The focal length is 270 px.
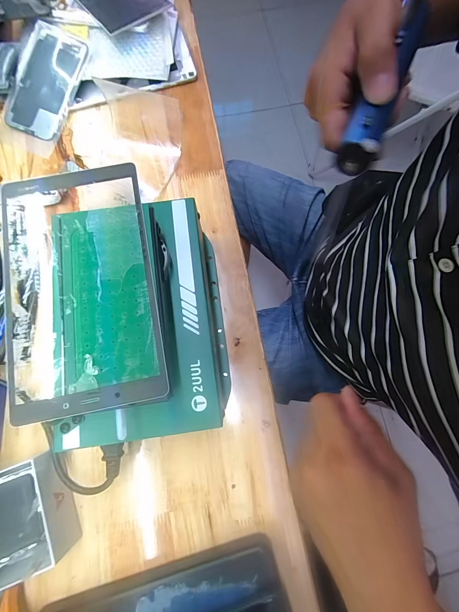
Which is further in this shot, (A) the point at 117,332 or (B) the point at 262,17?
(B) the point at 262,17

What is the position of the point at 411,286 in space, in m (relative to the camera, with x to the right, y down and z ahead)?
(0.163, -0.018, 0.239)

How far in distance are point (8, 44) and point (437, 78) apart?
90.3 cm

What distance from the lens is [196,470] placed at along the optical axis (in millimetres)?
322

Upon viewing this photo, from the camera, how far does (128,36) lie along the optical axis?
0.40m

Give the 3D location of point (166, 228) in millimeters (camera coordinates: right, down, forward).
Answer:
(-65, -80, 277)

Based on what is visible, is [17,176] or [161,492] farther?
[17,176]

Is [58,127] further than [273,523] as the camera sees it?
Yes

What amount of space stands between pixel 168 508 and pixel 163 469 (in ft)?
0.14

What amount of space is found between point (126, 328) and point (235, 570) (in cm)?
27.8

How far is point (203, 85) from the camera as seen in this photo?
414 mm

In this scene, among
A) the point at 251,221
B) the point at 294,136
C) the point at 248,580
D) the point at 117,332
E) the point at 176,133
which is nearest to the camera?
the point at 117,332

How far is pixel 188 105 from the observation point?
409mm

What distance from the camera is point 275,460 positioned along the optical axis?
0.32 m

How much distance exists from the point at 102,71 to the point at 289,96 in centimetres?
144.8

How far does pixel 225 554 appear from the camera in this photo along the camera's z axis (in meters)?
0.29

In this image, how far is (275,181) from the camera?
1.938ft

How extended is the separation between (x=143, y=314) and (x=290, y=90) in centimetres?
176.4

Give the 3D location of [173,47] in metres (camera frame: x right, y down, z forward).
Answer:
(-0.087, -0.406, 0.415)

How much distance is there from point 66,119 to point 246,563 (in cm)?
61.8

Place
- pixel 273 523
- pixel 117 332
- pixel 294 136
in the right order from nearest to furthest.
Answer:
pixel 117 332
pixel 273 523
pixel 294 136

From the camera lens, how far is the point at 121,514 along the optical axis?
1.023ft

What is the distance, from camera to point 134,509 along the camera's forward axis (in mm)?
314
